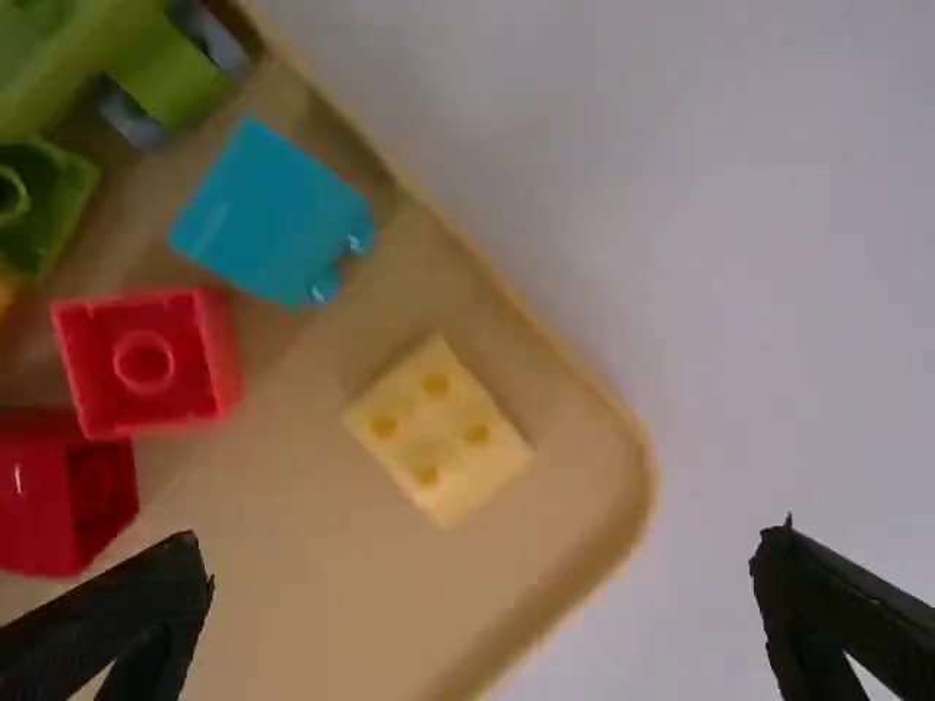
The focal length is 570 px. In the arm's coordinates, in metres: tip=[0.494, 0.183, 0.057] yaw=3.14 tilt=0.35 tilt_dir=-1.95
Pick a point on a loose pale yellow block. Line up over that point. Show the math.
Loose pale yellow block: at (439, 431)
Spot straight below the gripper: (453, 460)
Offset right in the picture ≈ -0.004 m
Offset up in the picture ≈ 0.008 m
Picture right, in the arm's axes = (cos(yaw), sin(yaw)) = (cos(3.14), sin(3.14)) = (-1.000, 0.002)
Picture up, in the arm's axes = (-sin(yaw), cos(yaw)) = (-0.002, -1.000)
Move = offset right · picture right + offset up · picture up = -0.004 · (-1.000, 0.002) + 0.008 · (-0.002, -1.000) = (0.004, -0.008) m
New position = tip + move = (0.494, 0.183) + (0.004, -0.008) = (0.498, 0.175) m
Distance to move = √(0.004² + (-0.008)²) = 0.009 m
Lined up before moving (within 0.02 m)? 0.009 < 0.02, so yes
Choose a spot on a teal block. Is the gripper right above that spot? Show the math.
Teal block: at (271, 213)
Spot straight below the gripper: (453, 460)
Offset right in the picture ≈ -0.040 m
Offset up in the picture ≈ 0.061 m
Picture right, in the arm's axes = (cos(yaw), sin(yaw)) = (cos(3.14), sin(3.14)) = (-1.000, 0.002)
Picture up, in the arm's axes = (-sin(yaw), cos(yaw)) = (-0.002, -1.000)
Move = offset right · picture right + offset up · picture up = -0.040 · (-1.000, 0.002) + 0.061 · (-0.002, -1.000) = (0.040, -0.061) m
New position = tip + move = (0.494, 0.183) + (0.040, -0.061) = (0.534, 0.122) m
Distance to move = √(0.040² + (-0.061)²) = 0.073 m
Lined up (within 0.02 m)? 0.073 ≥ 0.02, so no
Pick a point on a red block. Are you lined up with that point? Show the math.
Red block: at (145, 365)
Spot straight below the gripper: (453, 460)
Offset right in the picture ≈ -0.073 m
Offset up in the picture ≈ 0.027 m
Picture right, in the arm's axes = (cos(yaw), sin(yaw)) = (cos(3.14), sin(3.14)) = (-1.000, 0.002)
Picture up, in the arm's axes = (-sin(yaw), cos(yaw)) = (-0.002, -1.000)
Move = offset right · picture right + offset up · picture up = -0.073 · (-1.000, 0.002) + 0.027 · (-0.002, -1.000) = (0.073, -0.027) m
New position = tip + move = (0.494, 0.183) + (0.073, -0.027) = (0.567, 0.156) m
Distance to move = √(0.073² + (-0.027)²) = 0.078 m
Lined up (within 0.02 m)? 0.078 ≥ 0.02, so no
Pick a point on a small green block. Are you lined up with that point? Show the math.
Small green block: at (43, 219)
Spot straight below the gripper: (453, 460)
Offset right in the picture ≈ -0.096 m
Offset up in the picture ≈ 0.062 m
Picture right, in the arm's axes = (cos(yaw), sin(yaw)) = (cos(3.14), sin(3.14)) = (-1.000, 0.002)
Picture up, in the arm's axes = (-sin(yaw), cos(yaw)) = (-0.002, -1.000)
Move = offset right · picture right + offset up · picture up = -0.096 · (-1.000, 0.002) + 0.062 · (-0.002, -1.000) = (0.096, -0.062) m
New position = tip + move = (0.494, 0.183) + (0.096, -0.062) = (0.590, 0.121) m
Distance to move = √(0.096² + (-0.062)²) = 0.114 m
Lined up (within 0.02 m)? 0.114 ≥ 0.02, so no
